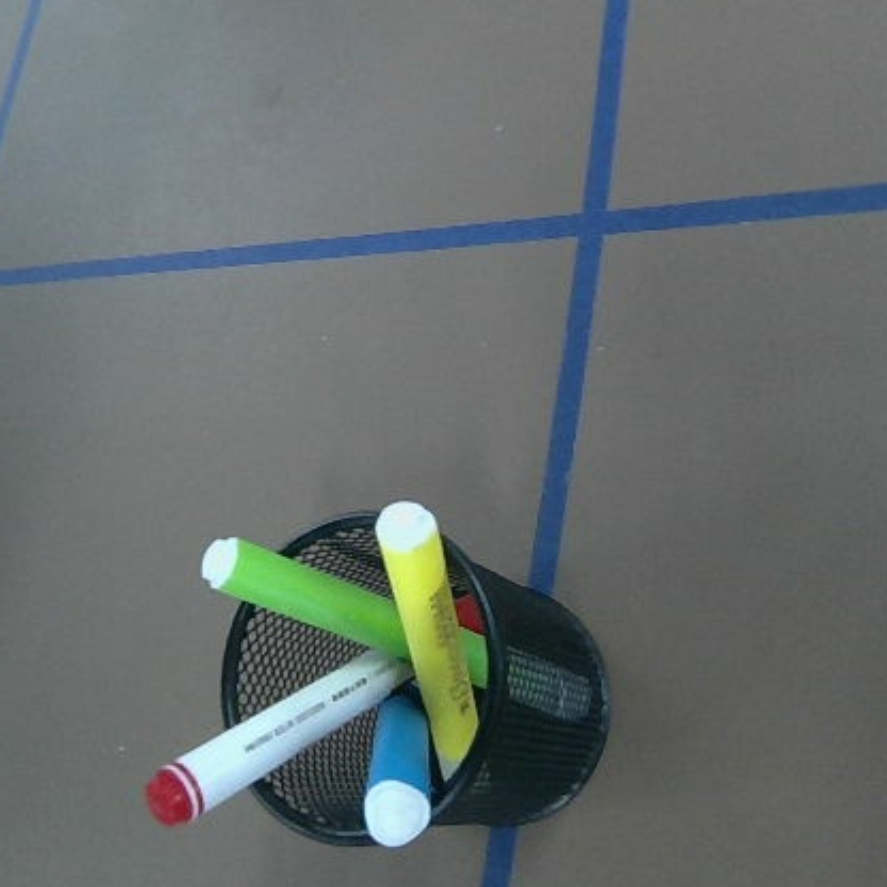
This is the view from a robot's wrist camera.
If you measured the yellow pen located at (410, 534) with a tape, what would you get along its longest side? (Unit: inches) 2.7 in
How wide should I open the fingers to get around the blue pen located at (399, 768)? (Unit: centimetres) 1.4 cm
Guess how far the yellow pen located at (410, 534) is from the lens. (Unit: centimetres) 23.3 cm
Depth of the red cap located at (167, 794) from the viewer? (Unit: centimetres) 21.4 cm
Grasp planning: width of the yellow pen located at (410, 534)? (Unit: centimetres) 1.3 cm
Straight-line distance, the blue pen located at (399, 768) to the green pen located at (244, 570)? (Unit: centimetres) 6.2 cm
